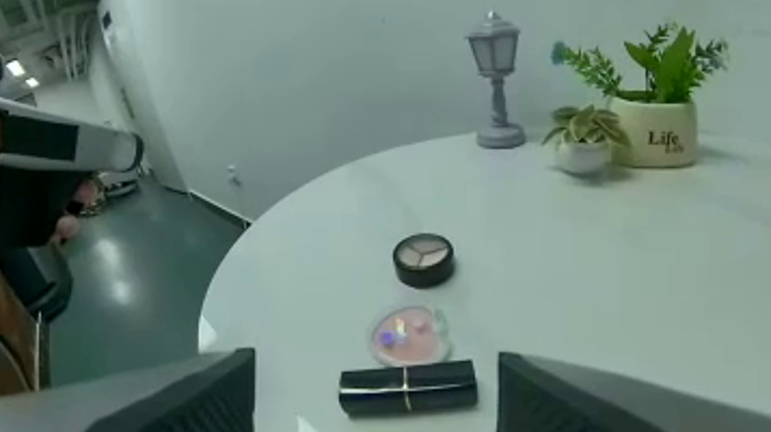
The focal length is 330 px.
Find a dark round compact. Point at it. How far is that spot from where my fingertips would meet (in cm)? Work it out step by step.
Where the fingertips would meet: pixel (351, 351), depth ≈ 10.7 cm
Dark round compact: pixel (420, 258), depth ≈ 25.4 cm
Ahead = object depth - fingertip depth = 25.4 - 10.7 = 14.7 cm
Right of the fingertips ≈ 4.5 cm
Down from the fingertips ≈ -0.5 cm
Total distance = √(ahead² + right² + down²) = √(14.7² + 4.5² + (-0.5)²) = 15.4 cm
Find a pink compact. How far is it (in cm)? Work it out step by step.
Location: (411, 338)
Edges: (373, 338), (446, 332)
Span in the image = √((446 - 373)² + (338 - 332)²) = 73 px
True span ≈ 4.9 cm
Depth = focal length · true span / span in the image = 330 · 4.9 / 73 = 22.2 cm
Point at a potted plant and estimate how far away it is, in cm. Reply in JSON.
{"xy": [659, 102], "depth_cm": 31.6}
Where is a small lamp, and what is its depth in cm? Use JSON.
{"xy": [493, 78], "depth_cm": 44.9}
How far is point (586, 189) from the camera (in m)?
0.325
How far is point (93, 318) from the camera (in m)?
1.422
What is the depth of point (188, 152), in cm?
221.3
